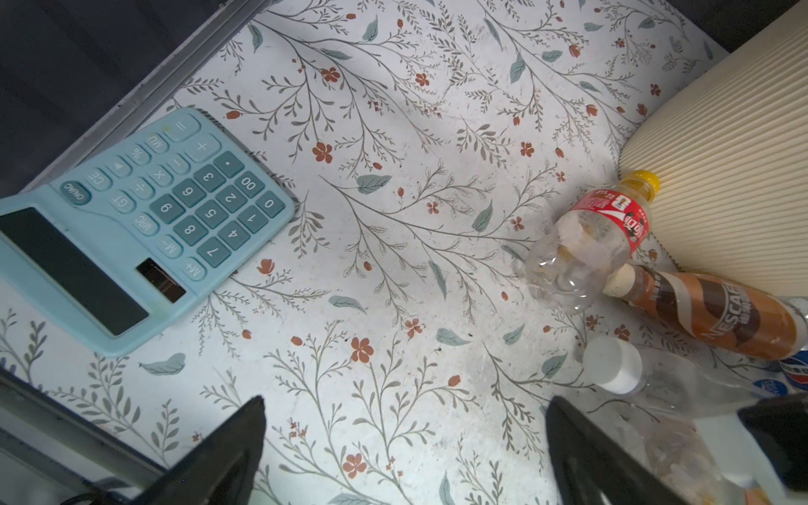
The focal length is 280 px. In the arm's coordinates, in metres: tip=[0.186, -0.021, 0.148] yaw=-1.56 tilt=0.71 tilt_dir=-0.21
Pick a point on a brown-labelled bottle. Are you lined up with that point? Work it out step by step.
Brown-labelled bottle: at (736, 318)
Spot straight below the gripper: (368, 361)
Error right in the image ~ 0.305 m
Error up in the image ~ 0.030 m
Image right, in the arm's axes = (cos(yaw), sin(yaw)) = (cos(-1.56), sin(-1.56)) = (0.011, -1.000)
Image up, in the arm's axes = (-sin(yaw), cos(yaw)) = (1.000, 0.011)
Move = error right * image right + error up * image up = 0.305 * (0.011, -1.000) + 0.030 * (1.000, 0.011) = (0.033, -0.305) m
Goal = tip + move = (0.186, -0.021) + (0.033, -0.305) = (0.219, -0.326) m
Length of the move = sqrt(0.033**2 + (-0.305)**2) = 0.307 m
Lined up (within 0.02 m)? 0.307 >= 0.02, so no
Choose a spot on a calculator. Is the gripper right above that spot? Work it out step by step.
Calculator: at (122, 240)
Spot straight below the gripper: (368, 361)
Error right in the image ~ -0.166 m
Error up in the image ~ 0.079 m
Image right, in the arm's axes = (cos(yaw), sin(yaw)) = (cos(-1.56), sin(-1.56)) = (0.011, -1.000)
Image up, in the arm's axes = (-sin(yaw), cos(yaw)) = (1.000, 0.011)
Move = error right * image right + error up * image up = -0.166 * (0.011, -1.000) + 0.079 * (1.000, 0.011) = (0.077, 0.167) m
Goal = tip + move = (0.186, -0.021) + (0.077, 0.167) = (0.263, 0.146) m
Length of the move = sqrt(0.077**2 + 0.167**2) = 0.184 m
Lined up (within 0.02 m)? 0.184 >= 0.02, so no
